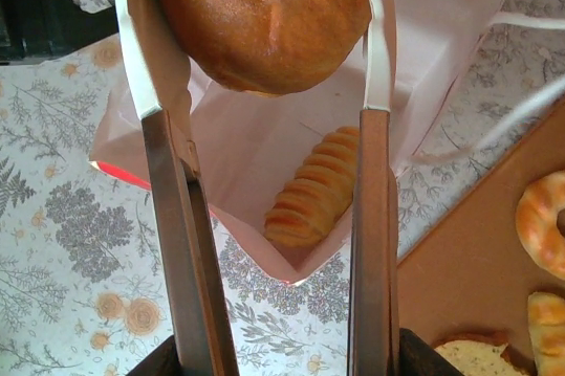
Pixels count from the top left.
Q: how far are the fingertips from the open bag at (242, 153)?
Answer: 14.0 in from the fingertips.
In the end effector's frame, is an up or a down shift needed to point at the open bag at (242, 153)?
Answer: For pointing at the open bag at (242, 153), the required vertical shift in the gripper frame is down.
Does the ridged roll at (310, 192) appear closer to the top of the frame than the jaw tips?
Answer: Yes.
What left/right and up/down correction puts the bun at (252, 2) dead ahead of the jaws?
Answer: Shift 0.4 in to the left and 2.9 in up.
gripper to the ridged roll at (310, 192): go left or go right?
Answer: The ridged roll at (310, 192)? right.
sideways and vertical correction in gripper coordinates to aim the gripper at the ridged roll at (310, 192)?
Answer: The sideways and vertical offset from the gripper's axis to the ridged roll at (310, 192) is 1.0 in to the right and 3.2 in down.
